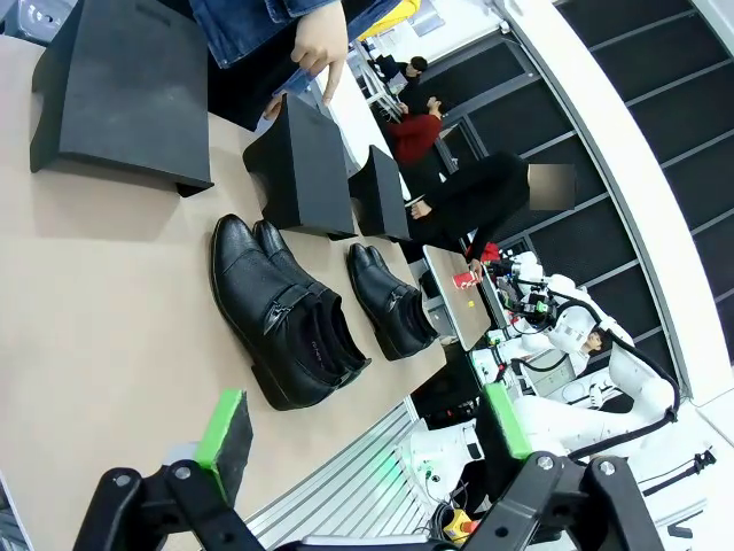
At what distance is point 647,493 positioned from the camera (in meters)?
0.554

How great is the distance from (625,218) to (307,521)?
13.450 feet

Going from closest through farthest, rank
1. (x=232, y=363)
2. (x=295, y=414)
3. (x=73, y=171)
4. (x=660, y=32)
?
(x=73, y=171) → (x=232, y=363) → (x=295, y=414) → (x=660, y=32)

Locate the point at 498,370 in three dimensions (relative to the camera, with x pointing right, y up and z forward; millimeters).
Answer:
(716, -479, 2150)

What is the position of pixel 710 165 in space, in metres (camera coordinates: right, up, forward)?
(3.419, 1.152, 2.993)

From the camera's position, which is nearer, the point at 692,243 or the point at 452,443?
the point at 452,443

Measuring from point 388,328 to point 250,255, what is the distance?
1.353 feet

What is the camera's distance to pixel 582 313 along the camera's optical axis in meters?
1.136

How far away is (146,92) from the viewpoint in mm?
386

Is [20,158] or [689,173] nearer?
[20,158]

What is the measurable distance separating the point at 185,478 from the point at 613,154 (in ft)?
14.587

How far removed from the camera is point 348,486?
786 mm

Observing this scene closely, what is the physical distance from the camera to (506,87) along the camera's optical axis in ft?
13.229

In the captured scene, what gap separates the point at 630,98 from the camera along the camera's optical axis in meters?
3.333

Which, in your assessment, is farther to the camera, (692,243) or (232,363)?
(692,243)

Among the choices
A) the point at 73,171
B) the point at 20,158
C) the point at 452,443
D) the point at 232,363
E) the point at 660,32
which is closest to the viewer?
the point at 20,158

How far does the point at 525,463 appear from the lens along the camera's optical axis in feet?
0.303

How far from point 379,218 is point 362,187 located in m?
0.097

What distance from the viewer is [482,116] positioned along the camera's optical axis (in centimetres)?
422.4

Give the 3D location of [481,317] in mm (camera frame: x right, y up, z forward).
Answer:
(764, -237, 2697)

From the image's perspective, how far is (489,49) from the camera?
4055 millimetres

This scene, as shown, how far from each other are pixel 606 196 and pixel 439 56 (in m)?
2.407

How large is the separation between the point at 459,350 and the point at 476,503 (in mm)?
1153
